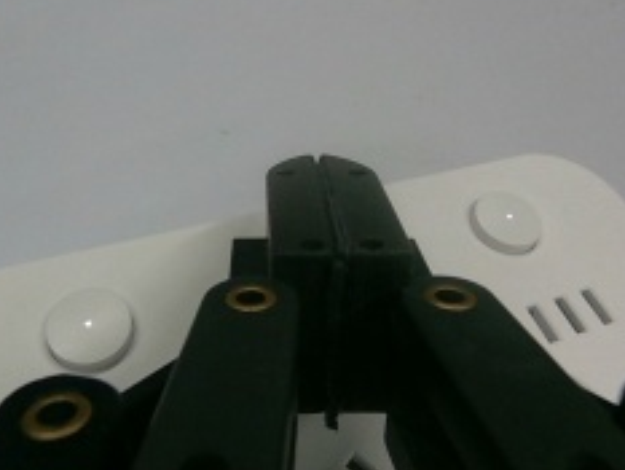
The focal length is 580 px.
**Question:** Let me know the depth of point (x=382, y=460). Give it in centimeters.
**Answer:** Approximately 8.5 cm.

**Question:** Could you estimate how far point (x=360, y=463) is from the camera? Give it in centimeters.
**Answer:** 8.3 cm or so.

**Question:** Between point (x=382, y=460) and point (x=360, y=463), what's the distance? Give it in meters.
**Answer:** 0.004 m

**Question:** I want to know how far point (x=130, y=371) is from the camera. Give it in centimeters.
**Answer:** Point (x=130, y=371) sits about 9.3 cm away.

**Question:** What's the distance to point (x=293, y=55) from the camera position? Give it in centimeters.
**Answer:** Approximately 20.6 cm.

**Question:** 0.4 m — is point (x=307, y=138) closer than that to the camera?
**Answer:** Yes.

